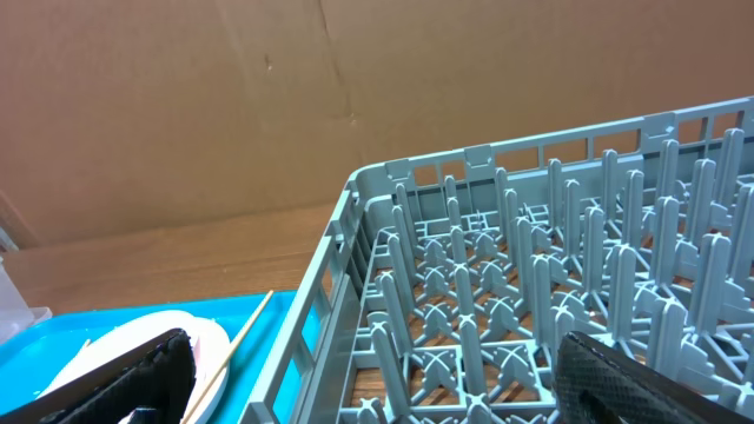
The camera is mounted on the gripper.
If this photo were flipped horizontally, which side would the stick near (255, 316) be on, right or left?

right

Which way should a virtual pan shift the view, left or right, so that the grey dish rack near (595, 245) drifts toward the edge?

left

